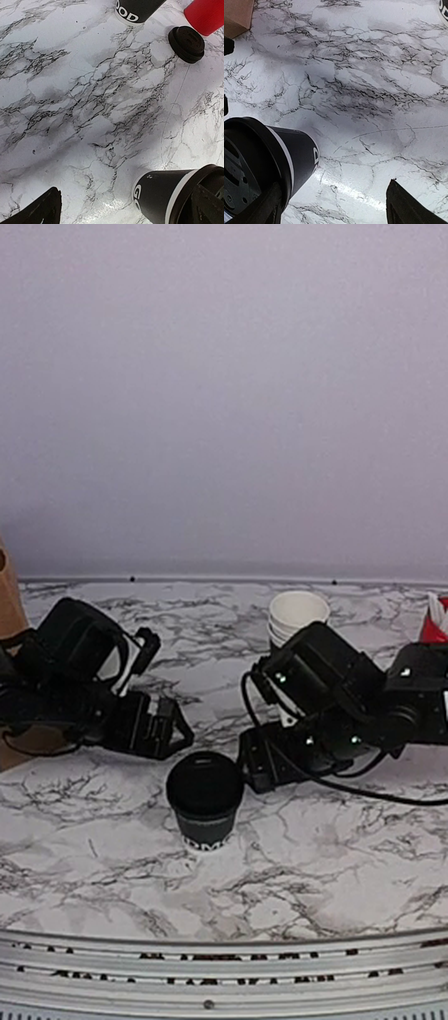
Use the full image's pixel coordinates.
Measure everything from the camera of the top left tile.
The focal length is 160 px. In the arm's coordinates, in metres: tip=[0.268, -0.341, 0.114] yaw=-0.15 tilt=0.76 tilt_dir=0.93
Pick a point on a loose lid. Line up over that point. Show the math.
Loose lid: pixel (186, 44)
Spot straight below the gripper: (92, 174)
Gap right in the image ≈ 0.170 m
Gap up in the image ≈ 0.227 m
Image right, in the arm's axes = (cos(yaw), sin(yaw)) = (cos(-0.15), sin(-0.15)) = (0.989, -0.149)
Image up, in the arm's axes = (-sin(yaw), cos(yaw)) = (0.149, 0.989)
Move = gap right * image right + gap up * image up = 0.170 * (0.989, -0.149) + 0.227 * (0.149, 0.989) = (0.202, 0.199) m
New position = tip + move = (0.268, -0.341) + (0.202, 0.199) = (0.470, -0.142) m
Length of the move = sqrt(0.202^2 + 0.199^2) = 0.284 m
Lined up before the move (within 0.02 m)? 0.284 >= 0.02, so no
